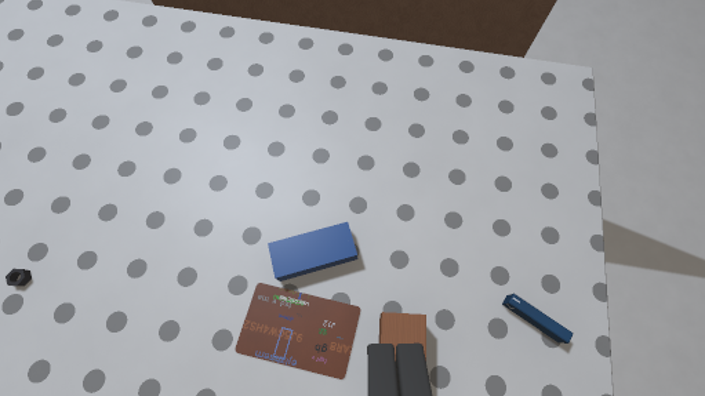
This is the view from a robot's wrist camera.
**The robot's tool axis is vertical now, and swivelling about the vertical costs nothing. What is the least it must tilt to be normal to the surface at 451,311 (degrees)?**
0°.

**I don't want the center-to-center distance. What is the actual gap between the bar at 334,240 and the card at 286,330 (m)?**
0.004 meters.

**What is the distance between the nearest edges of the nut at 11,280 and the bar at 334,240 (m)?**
0.190 meters.

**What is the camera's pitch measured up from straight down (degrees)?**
22°.

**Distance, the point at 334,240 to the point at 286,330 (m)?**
0.078 meters.

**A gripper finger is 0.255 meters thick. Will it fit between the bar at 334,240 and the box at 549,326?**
Nope.

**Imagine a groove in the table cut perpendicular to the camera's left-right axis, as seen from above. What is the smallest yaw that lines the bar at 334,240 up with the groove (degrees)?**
78°.

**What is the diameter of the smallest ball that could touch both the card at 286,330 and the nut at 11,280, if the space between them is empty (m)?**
0.174 meters.

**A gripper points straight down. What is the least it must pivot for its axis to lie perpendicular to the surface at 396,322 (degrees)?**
0°.

